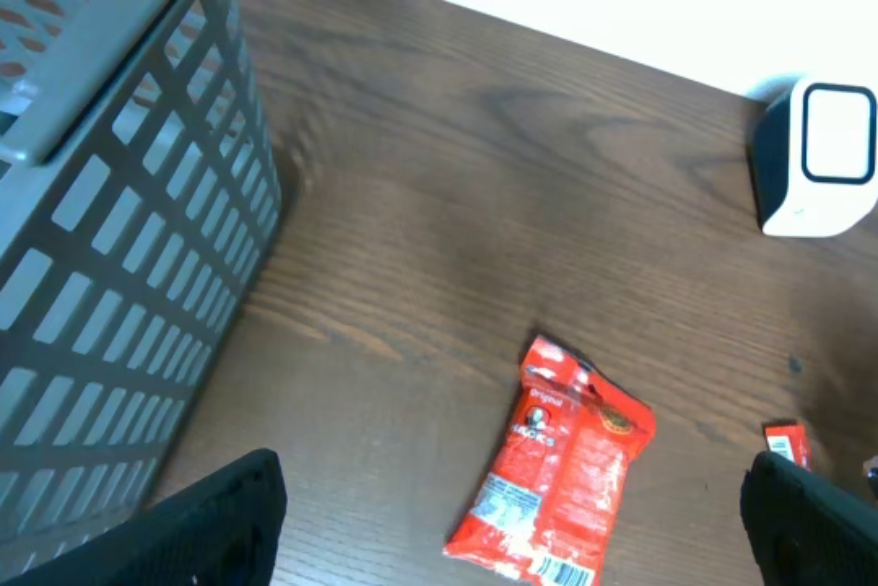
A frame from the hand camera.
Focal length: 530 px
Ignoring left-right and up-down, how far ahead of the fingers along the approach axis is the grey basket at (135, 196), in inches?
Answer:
5.0
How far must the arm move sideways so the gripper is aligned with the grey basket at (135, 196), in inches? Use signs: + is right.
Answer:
-5.7
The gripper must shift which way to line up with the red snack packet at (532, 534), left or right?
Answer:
right
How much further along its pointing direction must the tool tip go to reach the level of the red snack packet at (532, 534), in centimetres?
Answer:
18.0
